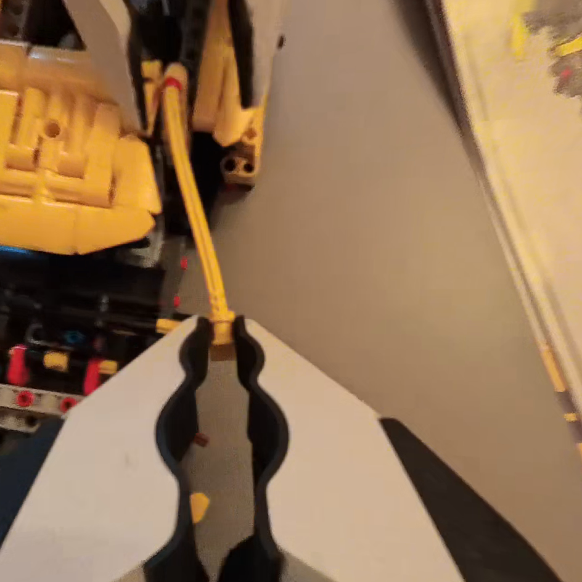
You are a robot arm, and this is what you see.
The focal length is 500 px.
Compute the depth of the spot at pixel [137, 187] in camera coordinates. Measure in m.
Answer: 0.148 m.
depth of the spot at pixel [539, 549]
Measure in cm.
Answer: 19.8 cm.
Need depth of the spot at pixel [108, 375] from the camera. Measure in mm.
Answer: 164 mm.
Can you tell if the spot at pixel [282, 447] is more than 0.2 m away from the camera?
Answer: No.
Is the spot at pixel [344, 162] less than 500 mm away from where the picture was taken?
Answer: Yes.
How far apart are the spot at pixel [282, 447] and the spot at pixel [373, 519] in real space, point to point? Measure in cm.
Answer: 2.1 cm.
